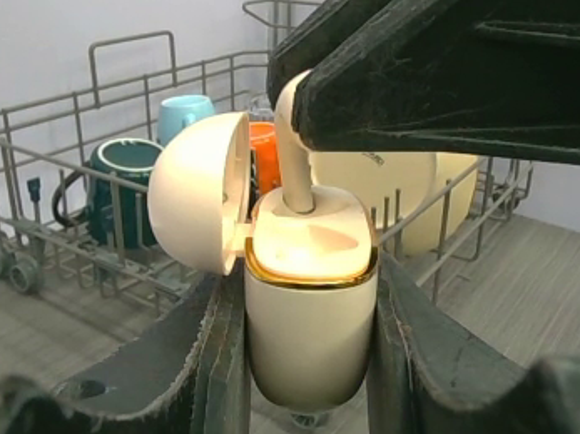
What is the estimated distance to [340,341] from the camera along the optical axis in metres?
0.10

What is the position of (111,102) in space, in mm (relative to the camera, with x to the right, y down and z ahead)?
(-217, -140, 805)

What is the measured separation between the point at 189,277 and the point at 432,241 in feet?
0.79

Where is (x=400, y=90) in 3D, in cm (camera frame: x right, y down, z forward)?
(2.0, -2.3, 12.0)

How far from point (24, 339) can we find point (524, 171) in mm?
615

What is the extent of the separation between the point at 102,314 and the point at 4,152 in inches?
7.40

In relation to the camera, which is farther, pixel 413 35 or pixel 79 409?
pixel 413 35

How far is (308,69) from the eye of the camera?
0.445ft

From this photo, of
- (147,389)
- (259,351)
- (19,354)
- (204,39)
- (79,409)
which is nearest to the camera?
(79,409)

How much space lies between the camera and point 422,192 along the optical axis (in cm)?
60.4

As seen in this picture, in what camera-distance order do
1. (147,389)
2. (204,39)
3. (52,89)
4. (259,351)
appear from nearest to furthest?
1. (147,389)
2. (259,351)
3. (52,89)
4. (204,39)

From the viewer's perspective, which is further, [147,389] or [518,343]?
[518,343]

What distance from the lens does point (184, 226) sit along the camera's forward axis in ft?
0.33

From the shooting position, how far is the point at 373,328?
0.11 metres

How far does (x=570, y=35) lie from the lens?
118mm

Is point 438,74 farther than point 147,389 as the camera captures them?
Yes

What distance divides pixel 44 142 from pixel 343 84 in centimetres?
69.8

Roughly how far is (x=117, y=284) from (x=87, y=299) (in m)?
0.03

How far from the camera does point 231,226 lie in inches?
4.53

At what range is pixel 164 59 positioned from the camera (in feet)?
2.83

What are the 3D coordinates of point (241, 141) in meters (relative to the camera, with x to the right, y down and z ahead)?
(-0.010, -0.015, 0.133)

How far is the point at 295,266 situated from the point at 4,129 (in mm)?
678

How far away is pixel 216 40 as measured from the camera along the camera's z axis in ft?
3.06
